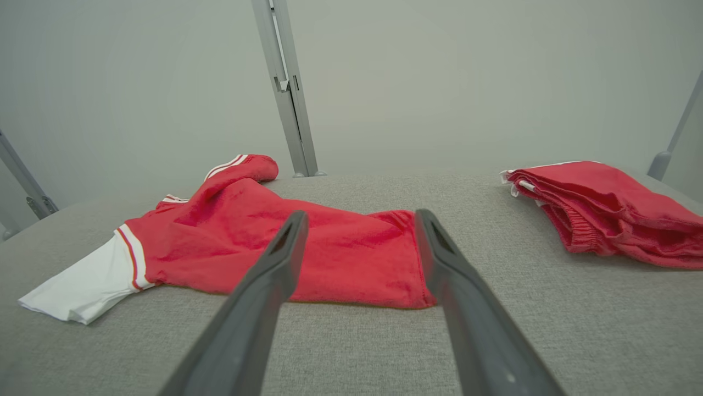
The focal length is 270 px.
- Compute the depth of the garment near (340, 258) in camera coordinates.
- The distance between the lens and the garment near (340, 258) is 25.2 centimeters.
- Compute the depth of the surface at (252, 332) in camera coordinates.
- The distance between the lens and the surface at (252, 332) is 6.4 centimeters.
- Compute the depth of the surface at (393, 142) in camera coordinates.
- The distance between the lens and the surface at (393, 142) is 72.9 centimeters.
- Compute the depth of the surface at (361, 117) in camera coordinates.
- The distance between the lens and the surface at (361, 117) is 70.5 centimeters.
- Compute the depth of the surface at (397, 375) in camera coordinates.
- The distance between the lens and the surface at (397, 375) is 17.9 centimeters.
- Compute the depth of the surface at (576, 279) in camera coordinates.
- The distance between the lens and the surface at (576, 279) is 22.3 centimeters.
